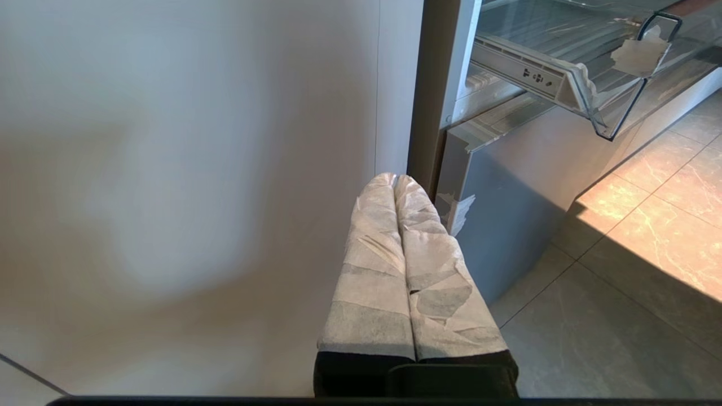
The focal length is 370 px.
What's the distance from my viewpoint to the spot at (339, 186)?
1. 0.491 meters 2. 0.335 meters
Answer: 1
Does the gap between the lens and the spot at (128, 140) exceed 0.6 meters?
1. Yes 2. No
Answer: 2
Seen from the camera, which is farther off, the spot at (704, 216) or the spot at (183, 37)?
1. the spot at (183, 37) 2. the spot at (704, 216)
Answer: 2
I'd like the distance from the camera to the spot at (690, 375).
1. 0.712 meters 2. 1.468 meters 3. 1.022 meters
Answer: 3
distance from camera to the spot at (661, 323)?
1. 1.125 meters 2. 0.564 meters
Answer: 1
